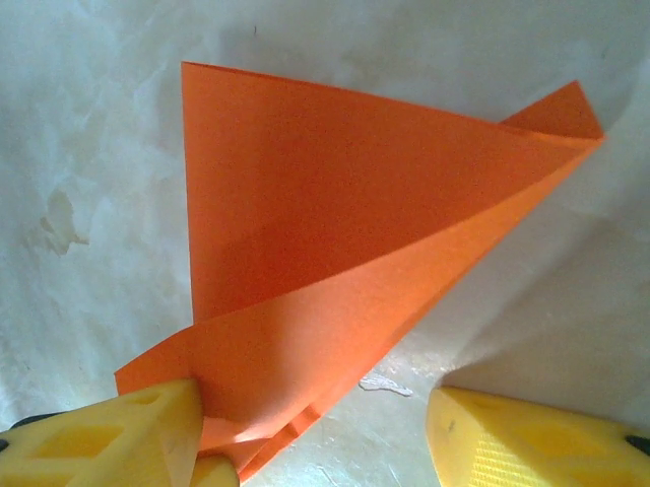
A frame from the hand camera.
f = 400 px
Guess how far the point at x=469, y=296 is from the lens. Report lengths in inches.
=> 3.1 inches
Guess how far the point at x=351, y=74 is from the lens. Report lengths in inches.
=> 3.2 inches
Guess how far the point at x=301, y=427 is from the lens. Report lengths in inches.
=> 4.4 inches
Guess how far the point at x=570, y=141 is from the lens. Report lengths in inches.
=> 2.4 inches
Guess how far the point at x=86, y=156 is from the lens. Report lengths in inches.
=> 5.9 inches
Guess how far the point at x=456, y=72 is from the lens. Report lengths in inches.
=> 2.7 inches
